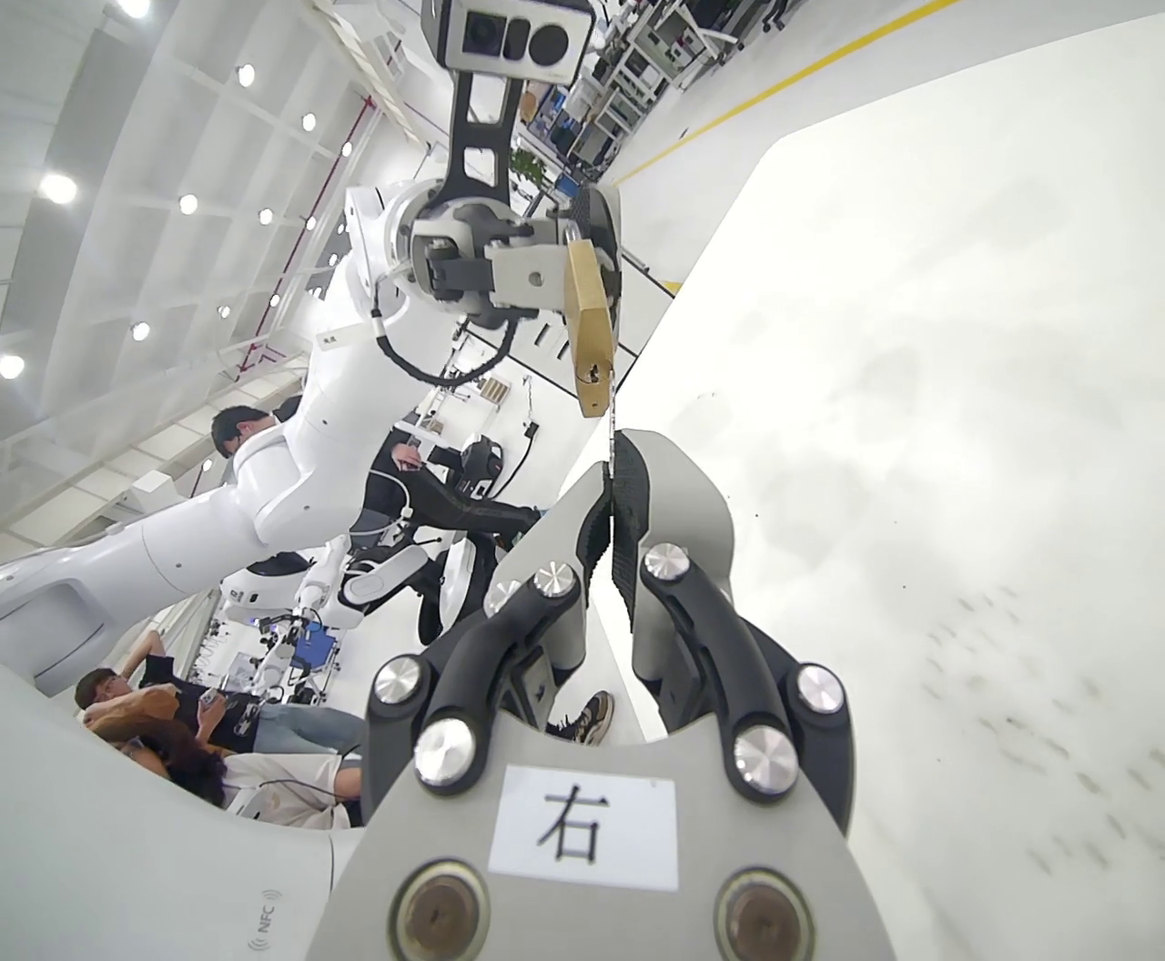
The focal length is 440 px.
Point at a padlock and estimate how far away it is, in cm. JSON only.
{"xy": [586, 310], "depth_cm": 12.8}
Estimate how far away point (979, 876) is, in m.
0.15
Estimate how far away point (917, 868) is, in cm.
16.7
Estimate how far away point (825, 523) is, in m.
0.28
